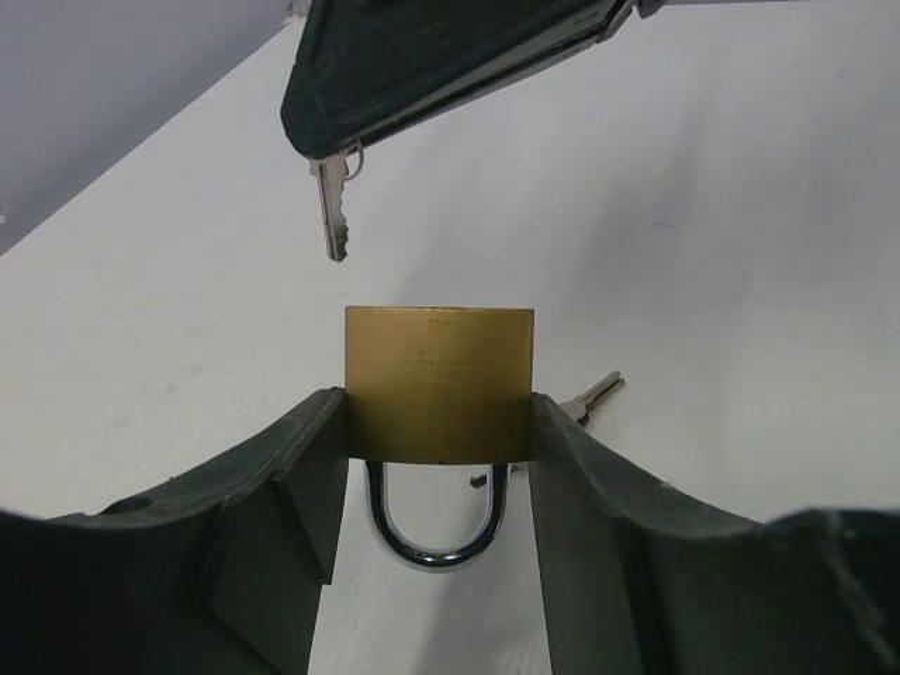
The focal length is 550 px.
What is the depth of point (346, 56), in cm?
12.4
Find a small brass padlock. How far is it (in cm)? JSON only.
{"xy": [439, 376], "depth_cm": 13.8}
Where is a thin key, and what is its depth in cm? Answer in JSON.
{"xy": [329, 169], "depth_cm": 14.1}
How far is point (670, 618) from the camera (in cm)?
5.7
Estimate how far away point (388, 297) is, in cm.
32.4
